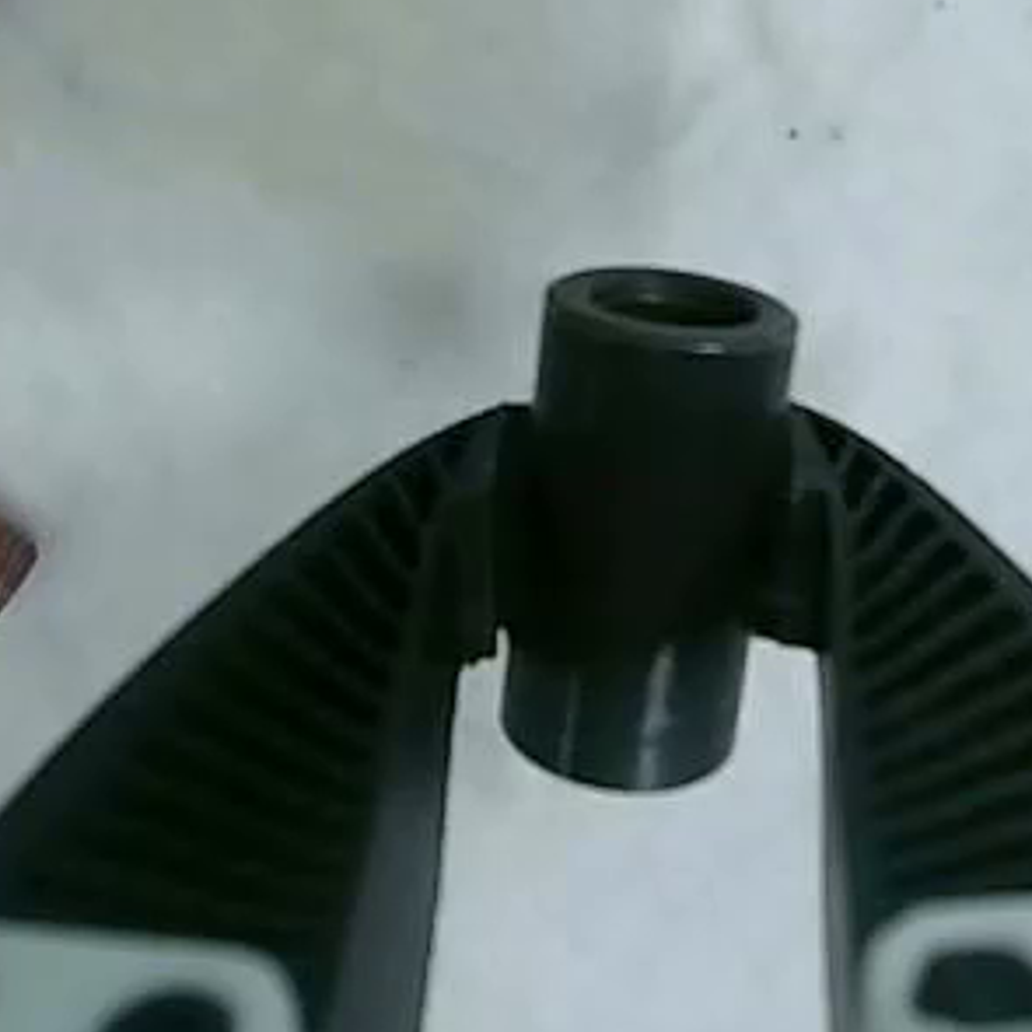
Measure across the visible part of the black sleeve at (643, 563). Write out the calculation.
Actual size ≈ 4.3 cm
Endpoints: (632, 792), (658, 271)
Size in the image = √((658 − 632)² + (792 − 271)²) = 522 px
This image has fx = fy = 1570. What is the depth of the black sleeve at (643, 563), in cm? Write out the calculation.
Depth = focal length × actual size / size in the image = 1570 × 4.3 / 522 = 12.9 cm
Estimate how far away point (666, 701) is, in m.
0.126
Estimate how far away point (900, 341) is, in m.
0.155
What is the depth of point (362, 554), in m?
0.111
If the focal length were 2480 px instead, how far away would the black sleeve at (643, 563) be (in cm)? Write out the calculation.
Depth = focal length × actual size / size in the image = 2480 × 4.3 / 522 = 20.4 cm
